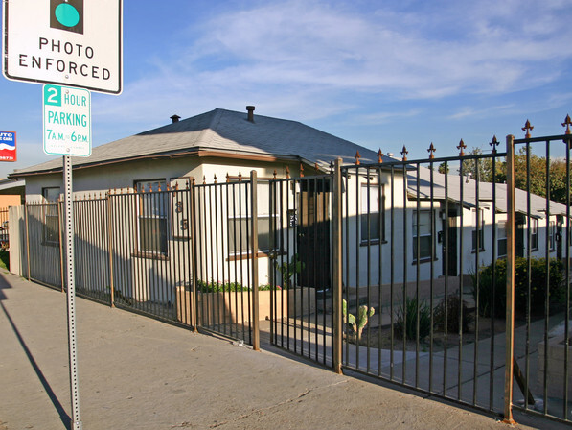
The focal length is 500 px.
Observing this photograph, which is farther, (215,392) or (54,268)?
(54,268)

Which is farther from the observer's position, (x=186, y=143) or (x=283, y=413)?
(x=186, y=143)

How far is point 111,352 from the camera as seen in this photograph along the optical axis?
6.46 m

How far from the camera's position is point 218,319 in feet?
24.4

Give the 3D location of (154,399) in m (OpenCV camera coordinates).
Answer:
(-1.27, 1.78, 4.82)

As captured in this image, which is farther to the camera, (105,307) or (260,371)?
(105,307)

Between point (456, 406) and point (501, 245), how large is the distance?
48.5 ft

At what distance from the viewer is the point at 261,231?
1053cm

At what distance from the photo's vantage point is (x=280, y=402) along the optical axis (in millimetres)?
4653

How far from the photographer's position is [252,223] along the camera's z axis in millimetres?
6349

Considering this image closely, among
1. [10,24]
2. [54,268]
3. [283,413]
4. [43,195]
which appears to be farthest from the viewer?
[43,195]

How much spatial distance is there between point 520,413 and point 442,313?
3700mm

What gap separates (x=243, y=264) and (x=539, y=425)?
6.50 metres

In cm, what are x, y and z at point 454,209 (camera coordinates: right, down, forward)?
(518, -16, 1529)

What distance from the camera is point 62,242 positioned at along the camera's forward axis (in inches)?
446

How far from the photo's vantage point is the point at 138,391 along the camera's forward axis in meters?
5.06

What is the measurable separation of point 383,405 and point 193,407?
174 cm

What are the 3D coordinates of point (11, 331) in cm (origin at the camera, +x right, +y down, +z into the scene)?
(-425, 180, 772)

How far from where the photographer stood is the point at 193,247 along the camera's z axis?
7371 mm

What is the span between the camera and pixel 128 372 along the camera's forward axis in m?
5.66

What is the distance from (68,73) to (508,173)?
351 cm

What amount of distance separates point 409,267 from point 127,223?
7676 mm

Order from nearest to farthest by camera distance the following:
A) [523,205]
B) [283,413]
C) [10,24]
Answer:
[10,24] → [283,413] → [523,205]
